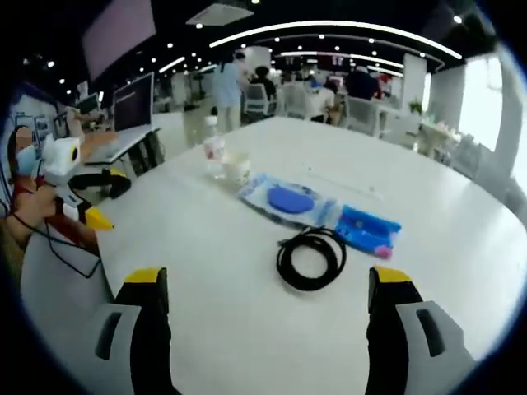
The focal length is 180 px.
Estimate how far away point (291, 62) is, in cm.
261.0
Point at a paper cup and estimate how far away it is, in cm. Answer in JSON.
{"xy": [236, 164], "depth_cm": 39.2}
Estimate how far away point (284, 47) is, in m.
3.57
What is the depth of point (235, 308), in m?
0.21
